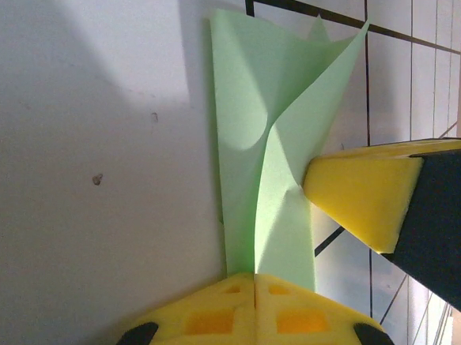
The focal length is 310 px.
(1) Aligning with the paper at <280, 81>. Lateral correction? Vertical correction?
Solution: Right: 1.0 cm, up: 5.4 cm
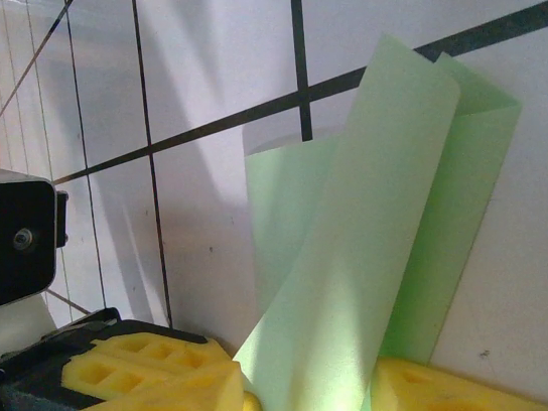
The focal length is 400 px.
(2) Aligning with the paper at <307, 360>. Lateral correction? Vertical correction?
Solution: Right: 0.0 cm, up: 0.6 cm
